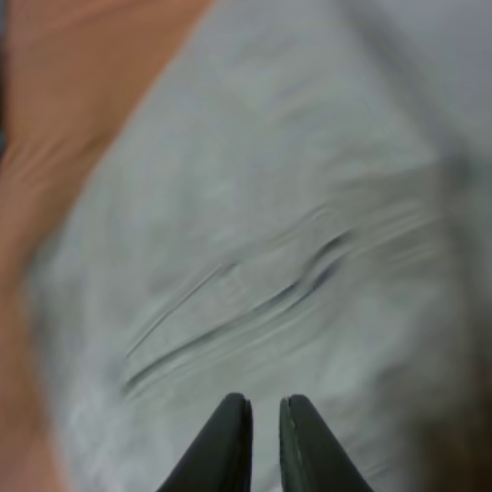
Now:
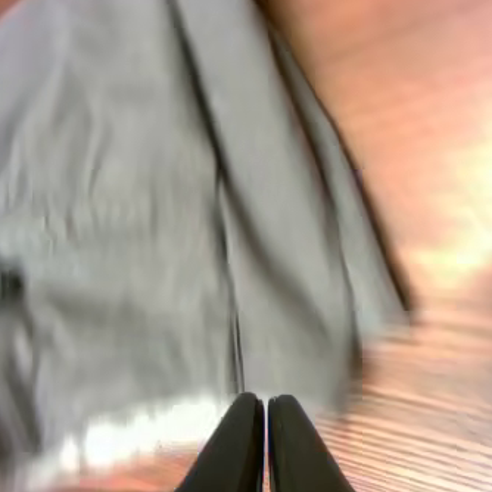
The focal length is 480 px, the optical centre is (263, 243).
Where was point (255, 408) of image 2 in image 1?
on the gripper
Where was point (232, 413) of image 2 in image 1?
on the gripper
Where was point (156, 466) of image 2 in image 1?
out of view
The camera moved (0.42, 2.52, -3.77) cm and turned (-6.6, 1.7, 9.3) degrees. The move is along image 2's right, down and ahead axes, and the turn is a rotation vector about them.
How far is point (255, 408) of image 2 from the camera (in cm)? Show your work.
Same point in image 1: it moves with the camera, so can't triangulate
Estimated depth ≈ 8.6 cm
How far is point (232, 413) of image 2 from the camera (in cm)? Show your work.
Same point in image 1: it moves with the camera, so can't triangulate
Estimated depth ≈ 8.1 cm
